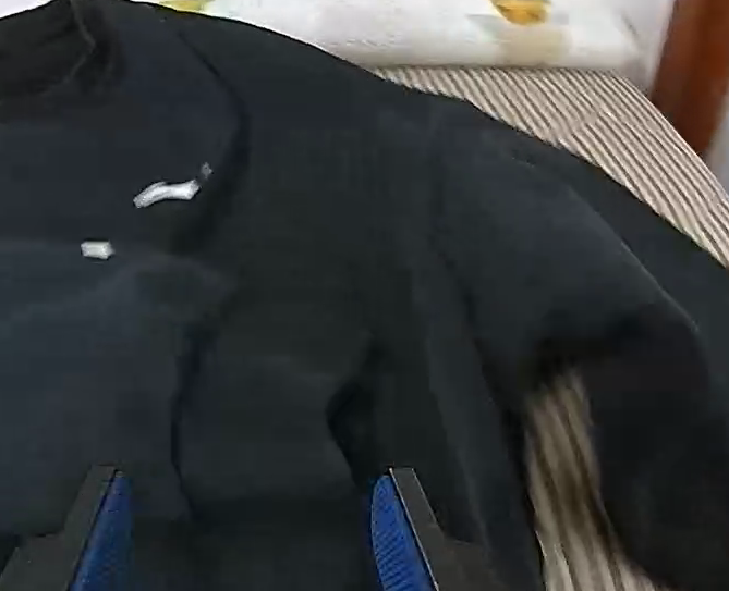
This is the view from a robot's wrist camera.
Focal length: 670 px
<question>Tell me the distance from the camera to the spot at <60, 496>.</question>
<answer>roughly 18.3 cm</answer>
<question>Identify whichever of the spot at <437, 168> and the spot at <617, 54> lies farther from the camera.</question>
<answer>the spot at <617, 54></answer>
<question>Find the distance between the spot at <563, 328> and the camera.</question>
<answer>roughly 21.7 cm</answer>
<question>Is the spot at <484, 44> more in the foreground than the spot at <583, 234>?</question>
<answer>no</answer>
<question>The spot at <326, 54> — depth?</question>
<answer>roughly 38.6 cm</answer>
